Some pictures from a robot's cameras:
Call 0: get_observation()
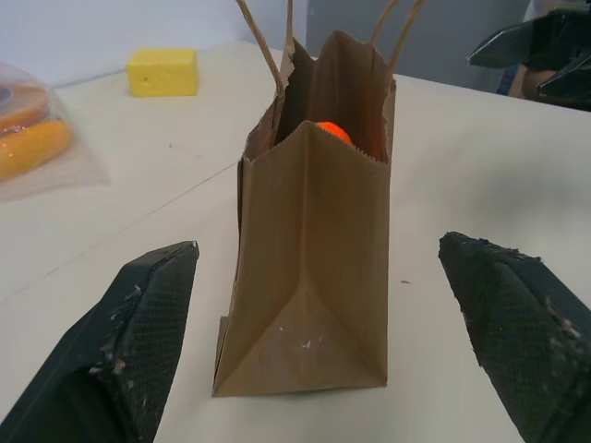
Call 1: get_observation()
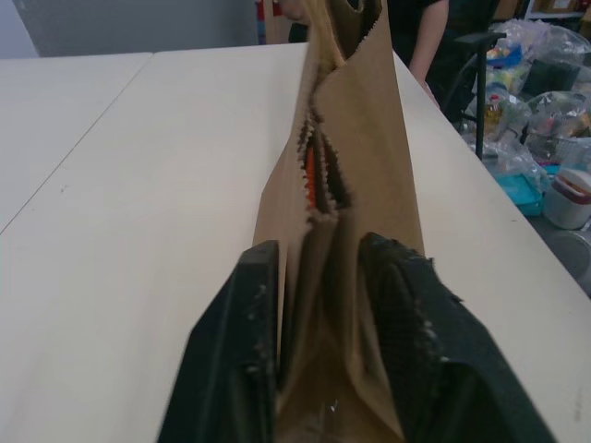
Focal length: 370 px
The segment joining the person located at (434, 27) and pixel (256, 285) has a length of 106 centimeters.
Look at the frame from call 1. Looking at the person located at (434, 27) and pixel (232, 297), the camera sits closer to pixel (232, 297).
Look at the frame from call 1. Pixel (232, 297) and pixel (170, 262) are 19 centimeters apart.
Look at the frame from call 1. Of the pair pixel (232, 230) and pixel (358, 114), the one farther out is pixel (232, 230).
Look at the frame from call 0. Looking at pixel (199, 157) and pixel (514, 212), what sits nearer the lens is pixel (514, 212).
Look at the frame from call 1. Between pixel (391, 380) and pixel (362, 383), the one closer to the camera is pixel (391, 380).
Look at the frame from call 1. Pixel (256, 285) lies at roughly 7 centimeters from the camera.
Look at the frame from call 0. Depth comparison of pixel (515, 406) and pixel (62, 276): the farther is pixel (62, 276).
